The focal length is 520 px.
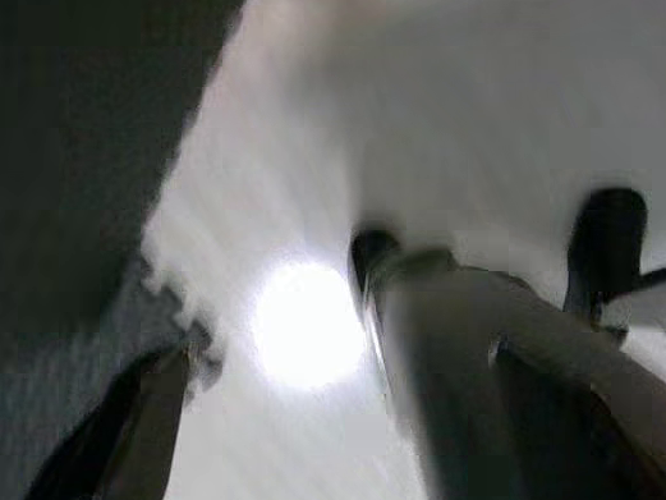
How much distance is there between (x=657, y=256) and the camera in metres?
0.58

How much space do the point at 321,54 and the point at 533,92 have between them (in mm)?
222

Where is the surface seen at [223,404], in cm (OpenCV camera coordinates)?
(-12.8, 18.0, 59.2)

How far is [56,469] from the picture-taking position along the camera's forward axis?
0.229 feet

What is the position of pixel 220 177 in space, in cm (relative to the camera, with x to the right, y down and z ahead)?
(-12.4, -8.0, 57.0)

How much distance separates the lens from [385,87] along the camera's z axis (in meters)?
0.54

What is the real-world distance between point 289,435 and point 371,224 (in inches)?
10.42

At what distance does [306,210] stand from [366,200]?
0.07 meters

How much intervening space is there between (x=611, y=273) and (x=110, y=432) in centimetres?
52.8

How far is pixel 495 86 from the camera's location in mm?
538

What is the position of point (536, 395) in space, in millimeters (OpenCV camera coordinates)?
(37, 27, 96)

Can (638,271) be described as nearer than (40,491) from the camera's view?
No

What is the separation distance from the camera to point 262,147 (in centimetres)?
56.8

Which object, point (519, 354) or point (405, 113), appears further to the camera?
point (405, 113)

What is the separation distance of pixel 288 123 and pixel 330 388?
30.0 cm

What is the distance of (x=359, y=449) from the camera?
600 millimetres

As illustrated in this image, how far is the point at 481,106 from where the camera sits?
539mm

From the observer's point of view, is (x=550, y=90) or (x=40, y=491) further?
(x=550, y=90)

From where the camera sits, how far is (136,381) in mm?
85

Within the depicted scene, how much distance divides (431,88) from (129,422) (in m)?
0.51

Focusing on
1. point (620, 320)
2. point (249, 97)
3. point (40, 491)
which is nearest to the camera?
point (40, 491)

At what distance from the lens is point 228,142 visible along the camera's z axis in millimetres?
564

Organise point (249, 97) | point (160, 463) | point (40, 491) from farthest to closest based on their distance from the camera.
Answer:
point (249, 97) > point (160, 463) > point (40, 491)
